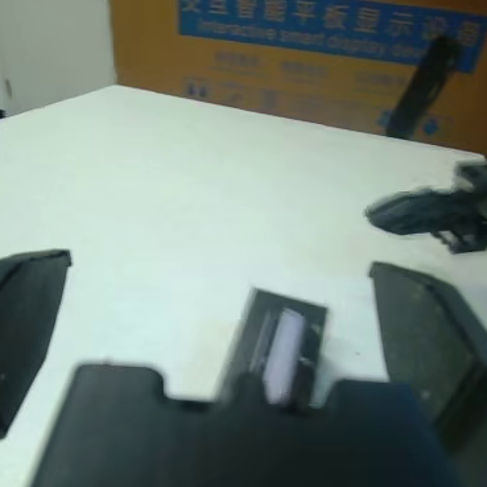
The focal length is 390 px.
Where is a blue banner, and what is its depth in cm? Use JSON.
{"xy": [331, 33], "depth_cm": 157.4}
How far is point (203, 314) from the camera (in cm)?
33.1
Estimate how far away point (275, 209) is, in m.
0.495
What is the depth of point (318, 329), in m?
0.257
